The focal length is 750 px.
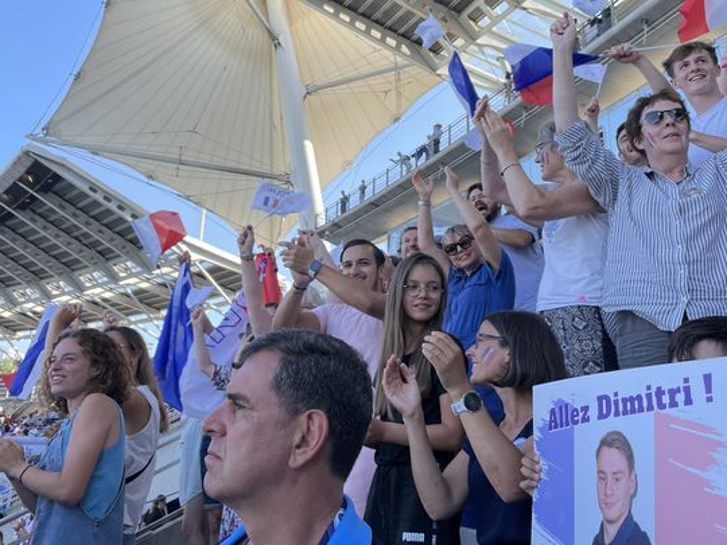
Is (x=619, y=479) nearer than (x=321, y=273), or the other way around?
(x=619, y=479)

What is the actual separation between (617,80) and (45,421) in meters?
19.5

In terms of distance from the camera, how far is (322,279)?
343 centimetres

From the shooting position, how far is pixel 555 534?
5.58 ft

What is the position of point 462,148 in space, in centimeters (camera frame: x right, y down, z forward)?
(243, -305, 1857)

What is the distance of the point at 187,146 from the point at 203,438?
2198 cm

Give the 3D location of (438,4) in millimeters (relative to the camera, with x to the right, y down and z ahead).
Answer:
(1988, -7149, 20071)

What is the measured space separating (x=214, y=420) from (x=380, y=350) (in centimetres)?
168

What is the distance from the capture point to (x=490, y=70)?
23241mm

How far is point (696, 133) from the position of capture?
11.0 ft

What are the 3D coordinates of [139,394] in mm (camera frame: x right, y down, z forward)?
(-980, 535, 3247)

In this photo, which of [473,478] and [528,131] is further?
[528,131]

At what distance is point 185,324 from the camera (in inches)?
249

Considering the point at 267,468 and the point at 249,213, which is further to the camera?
the point at 249,213

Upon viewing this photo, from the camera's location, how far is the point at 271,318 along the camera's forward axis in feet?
13.6

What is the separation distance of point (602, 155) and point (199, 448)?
11.5ft

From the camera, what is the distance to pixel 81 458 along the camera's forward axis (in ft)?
8.67

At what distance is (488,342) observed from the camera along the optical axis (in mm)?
2353

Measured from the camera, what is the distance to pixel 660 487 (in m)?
1.48

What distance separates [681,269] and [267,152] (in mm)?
25783

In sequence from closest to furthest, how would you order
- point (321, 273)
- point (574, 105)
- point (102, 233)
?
point (574, 105)
point (321, 273)
point (102, 233)

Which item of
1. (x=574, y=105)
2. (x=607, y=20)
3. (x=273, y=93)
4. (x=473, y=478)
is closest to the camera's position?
(x=473, y=478)

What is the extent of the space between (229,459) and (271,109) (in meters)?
25.5
